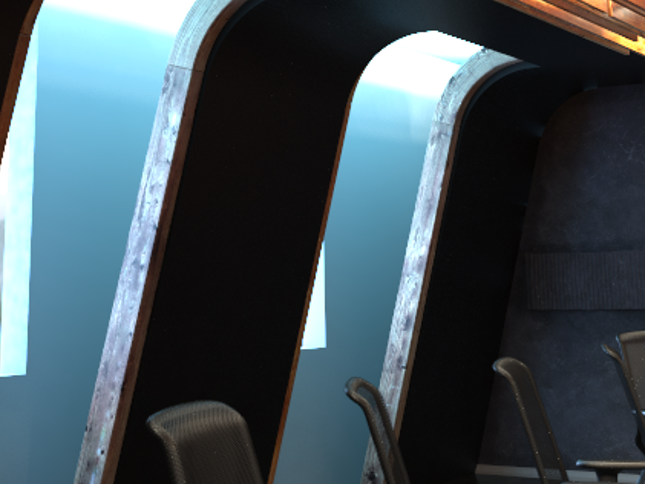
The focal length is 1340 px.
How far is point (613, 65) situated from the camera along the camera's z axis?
983 centimetres

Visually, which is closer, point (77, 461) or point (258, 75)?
point (258, 75)

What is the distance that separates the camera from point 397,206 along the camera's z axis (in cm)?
1180

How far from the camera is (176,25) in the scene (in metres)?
9.07

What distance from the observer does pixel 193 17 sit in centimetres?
721

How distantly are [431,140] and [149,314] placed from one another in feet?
11.2

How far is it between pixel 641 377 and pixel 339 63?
2.54 meters

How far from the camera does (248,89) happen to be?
301 inches

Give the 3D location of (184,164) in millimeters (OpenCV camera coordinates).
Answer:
(-744, -411, 7346)

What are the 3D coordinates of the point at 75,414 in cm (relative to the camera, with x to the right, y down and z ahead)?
(-143, 97, 819)

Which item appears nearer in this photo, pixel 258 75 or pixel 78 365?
pixel 258 75

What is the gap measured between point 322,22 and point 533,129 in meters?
3.98

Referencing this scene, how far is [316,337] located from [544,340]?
1992mm

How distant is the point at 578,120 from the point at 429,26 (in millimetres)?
3481

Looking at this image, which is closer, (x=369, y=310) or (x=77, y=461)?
(x=77, y=461)

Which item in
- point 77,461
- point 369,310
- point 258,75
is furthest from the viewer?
point 369,310

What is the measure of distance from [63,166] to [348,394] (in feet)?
13.8

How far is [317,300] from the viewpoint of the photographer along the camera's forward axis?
10.7 meters

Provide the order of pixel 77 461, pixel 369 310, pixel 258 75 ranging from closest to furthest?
1. pixel 258 75
2. pixel 77 461
3. pixel 369 310

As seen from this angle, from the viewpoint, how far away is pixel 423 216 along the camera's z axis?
1017 cm

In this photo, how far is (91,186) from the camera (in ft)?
27.2

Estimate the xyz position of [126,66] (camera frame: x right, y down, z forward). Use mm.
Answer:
(-1259, -1103, 8596)

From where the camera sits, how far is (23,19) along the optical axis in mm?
5986
